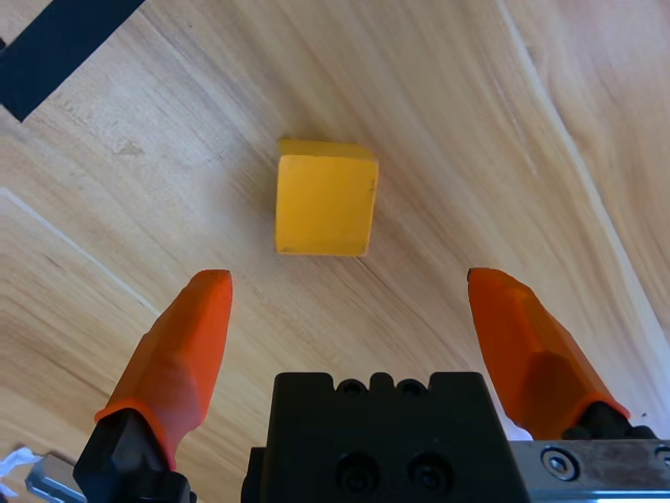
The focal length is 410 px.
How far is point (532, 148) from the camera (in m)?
0.205
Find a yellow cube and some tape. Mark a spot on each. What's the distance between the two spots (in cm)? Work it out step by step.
Yellow cube: pixel (326, 198), depth ~ 15.9 cm
Tape: pixel (63, 43), depth ~ 15.8 cm
Difference in the image plane ~ 11.9 cm
Depth difference = 15.9 - 15.8 = 0.1 cm
Distance = sqrt(difference in the image plane**2 + depth difference**2) = sqrt(11.9**2 + 0.1**2) = 11.9 cm
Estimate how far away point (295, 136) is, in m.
0.186
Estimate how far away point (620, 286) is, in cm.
25.1
